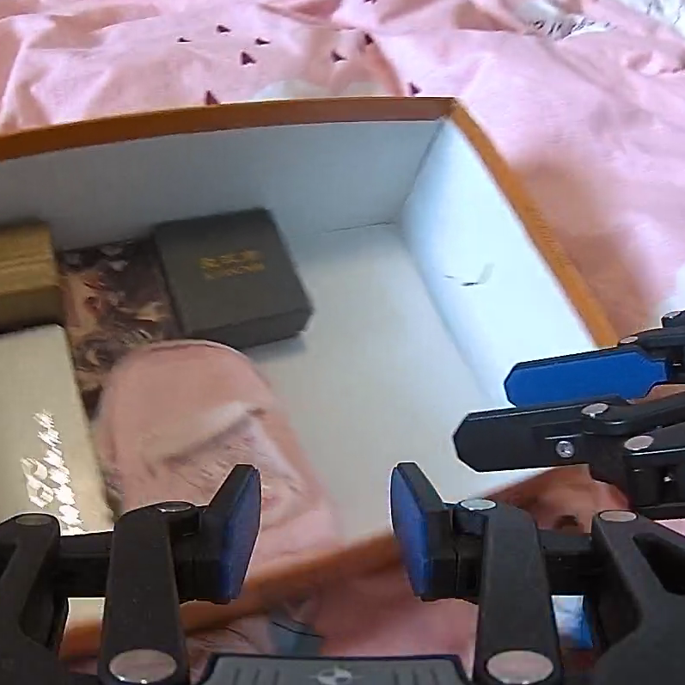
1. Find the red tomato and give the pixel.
I can't see the red tomato here.
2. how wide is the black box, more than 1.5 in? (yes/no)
Yes
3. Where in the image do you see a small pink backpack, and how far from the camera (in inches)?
(203, 424), 10.3 in
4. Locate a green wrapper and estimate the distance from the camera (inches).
There isn't a green wrapper in this view.
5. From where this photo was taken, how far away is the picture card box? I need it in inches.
12.7 in
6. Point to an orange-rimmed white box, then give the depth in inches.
(512, 200), 13.0 in
